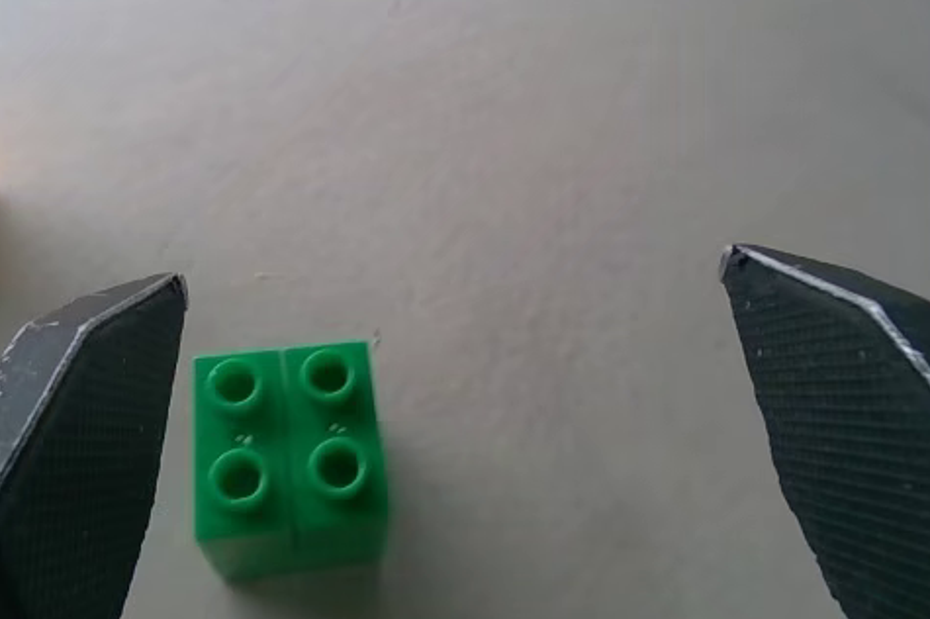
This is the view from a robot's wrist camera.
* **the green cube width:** 0.03 m
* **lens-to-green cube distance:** 0.12 m
